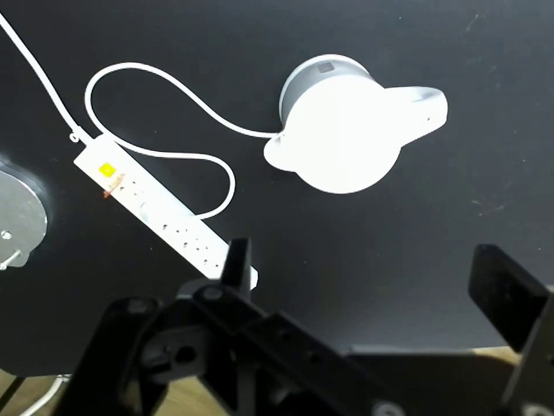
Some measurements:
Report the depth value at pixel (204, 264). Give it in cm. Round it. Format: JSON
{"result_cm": 67}
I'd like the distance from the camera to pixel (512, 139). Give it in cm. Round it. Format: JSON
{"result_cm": 60}
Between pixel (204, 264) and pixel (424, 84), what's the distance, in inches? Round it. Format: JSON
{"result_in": 16}
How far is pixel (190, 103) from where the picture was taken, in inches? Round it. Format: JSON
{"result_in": 23}
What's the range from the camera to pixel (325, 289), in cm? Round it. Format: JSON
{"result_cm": 72}
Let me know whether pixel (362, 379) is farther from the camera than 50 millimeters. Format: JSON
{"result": true}
